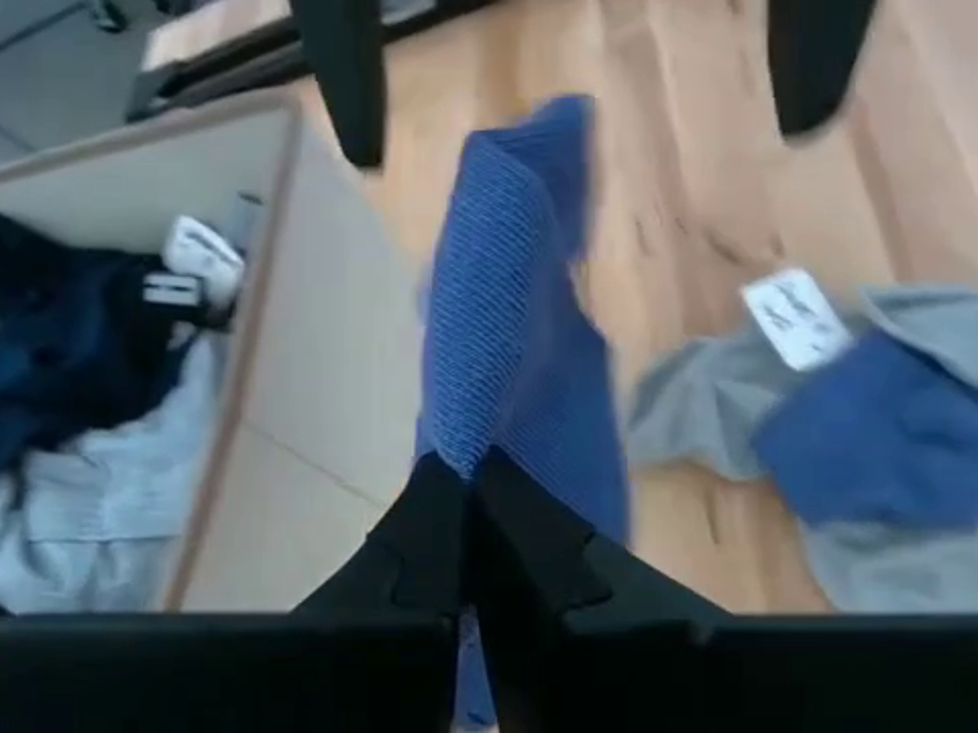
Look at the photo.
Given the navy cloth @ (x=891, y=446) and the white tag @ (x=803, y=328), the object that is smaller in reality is the white tag.
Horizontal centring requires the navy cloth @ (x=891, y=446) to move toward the left.
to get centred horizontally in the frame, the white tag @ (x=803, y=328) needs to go left.
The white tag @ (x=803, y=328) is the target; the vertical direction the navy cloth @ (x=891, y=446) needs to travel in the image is up.
